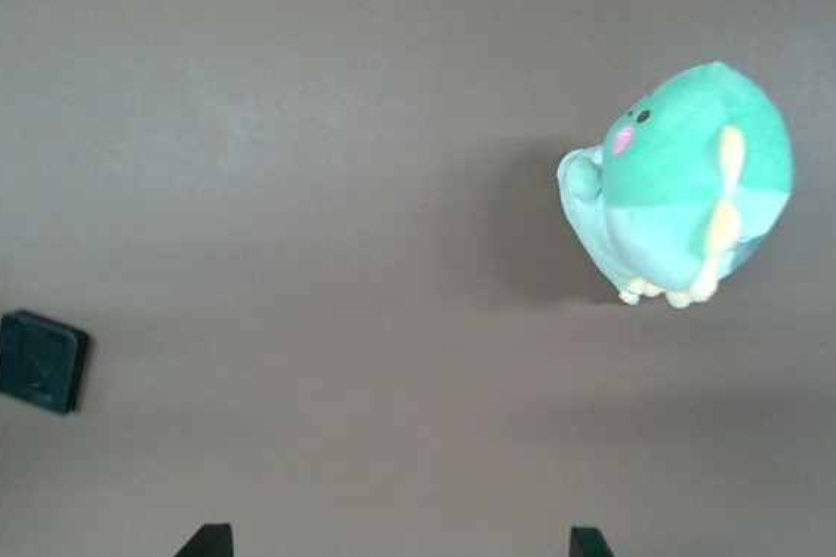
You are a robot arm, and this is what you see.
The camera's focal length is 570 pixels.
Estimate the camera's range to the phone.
20.5 inches.

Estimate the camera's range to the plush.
12.1 inches.

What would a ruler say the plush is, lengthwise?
Looks like 6.5 inches.

